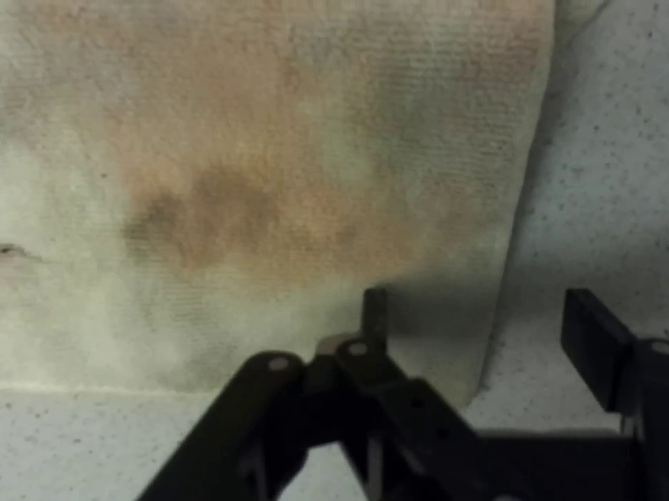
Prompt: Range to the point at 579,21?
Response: Estimated at 137 millimetres.

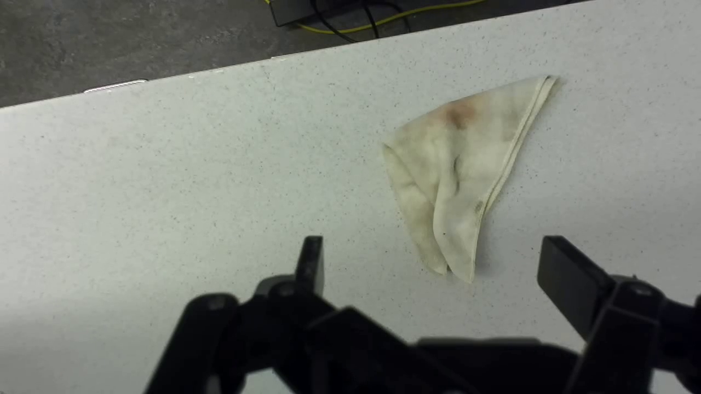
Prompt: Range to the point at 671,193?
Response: Estimated at 478 millimetres.

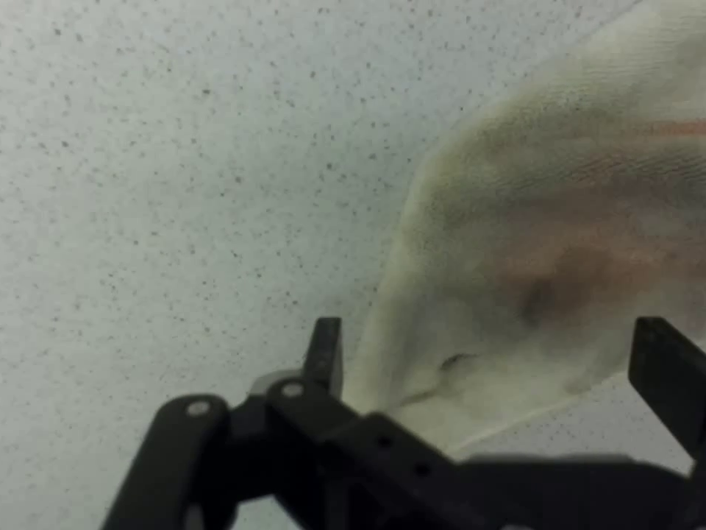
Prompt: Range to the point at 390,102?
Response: Estimated at 205 millimetres.

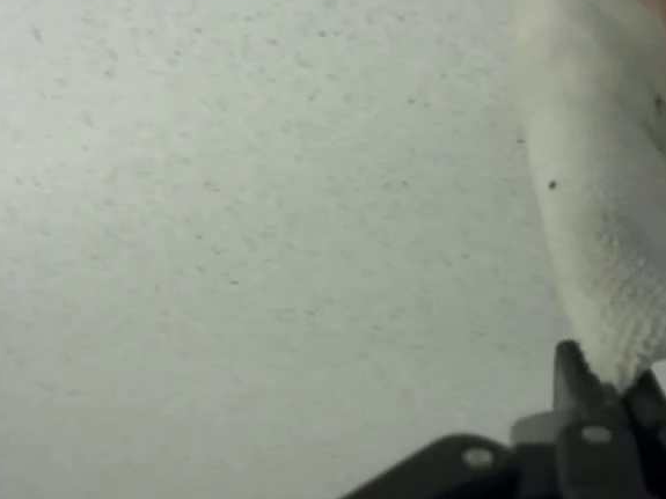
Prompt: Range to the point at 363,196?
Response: Estimated at 399 millimetres.

